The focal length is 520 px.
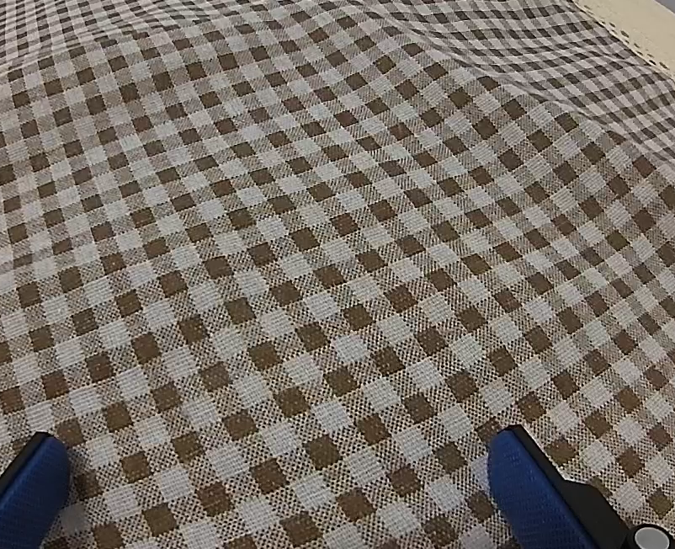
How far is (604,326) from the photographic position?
12.8cm

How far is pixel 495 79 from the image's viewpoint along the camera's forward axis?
7.19 inches

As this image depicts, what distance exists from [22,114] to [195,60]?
6.9 cm

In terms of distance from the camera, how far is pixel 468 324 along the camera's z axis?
0.410ft

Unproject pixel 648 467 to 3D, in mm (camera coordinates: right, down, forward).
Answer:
(77, 45, 103)

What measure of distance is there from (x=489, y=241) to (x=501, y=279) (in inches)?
0.52

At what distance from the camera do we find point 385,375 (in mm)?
115

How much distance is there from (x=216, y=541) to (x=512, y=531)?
6.1cm

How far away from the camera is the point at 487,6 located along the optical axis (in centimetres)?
23.0

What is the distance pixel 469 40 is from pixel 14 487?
0.226m

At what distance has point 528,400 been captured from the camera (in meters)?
0.114

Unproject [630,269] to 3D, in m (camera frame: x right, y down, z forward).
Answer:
(0.089, -0.002, 0.139)

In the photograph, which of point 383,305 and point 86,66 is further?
point 86,66

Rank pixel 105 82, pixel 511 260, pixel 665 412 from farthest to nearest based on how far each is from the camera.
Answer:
pixel 105 82 → pixel 511 260 → pixel 665 412

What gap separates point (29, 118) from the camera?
0.518ft

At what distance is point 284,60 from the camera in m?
0.185

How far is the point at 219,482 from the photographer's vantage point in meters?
0.097

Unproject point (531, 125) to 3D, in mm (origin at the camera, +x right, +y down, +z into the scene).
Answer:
(69, -52, 168)

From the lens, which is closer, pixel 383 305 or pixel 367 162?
pixel 383 305

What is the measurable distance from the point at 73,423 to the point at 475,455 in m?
0.089

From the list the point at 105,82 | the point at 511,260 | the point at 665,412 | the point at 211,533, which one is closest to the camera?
the point at 211,533

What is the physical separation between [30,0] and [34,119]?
0.480ft

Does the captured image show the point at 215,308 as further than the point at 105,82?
No
